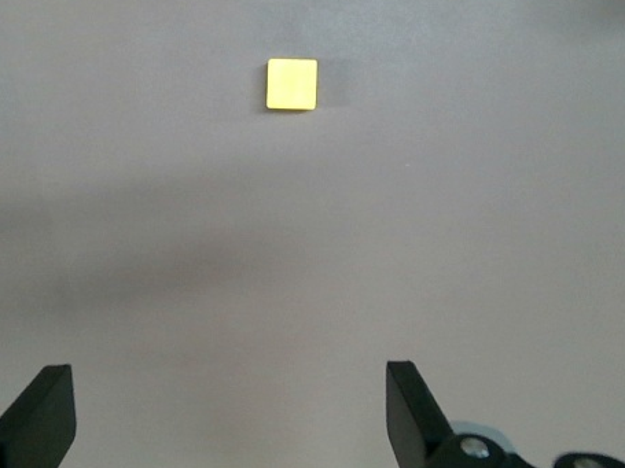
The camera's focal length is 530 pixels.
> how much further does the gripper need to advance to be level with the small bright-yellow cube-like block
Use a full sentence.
To be level with the small bright-yellow cube-like block, the gripper must still advance 15.7 inches.
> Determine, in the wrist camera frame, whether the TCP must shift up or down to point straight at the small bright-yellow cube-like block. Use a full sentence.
To point right at the small bright-yellow cube-like block, the image-frame shift for the gripper is up.
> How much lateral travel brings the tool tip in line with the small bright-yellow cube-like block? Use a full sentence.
The side offset from the fingertips to the small bright-yellow cube-like block works out to 1.6 inches to the right.
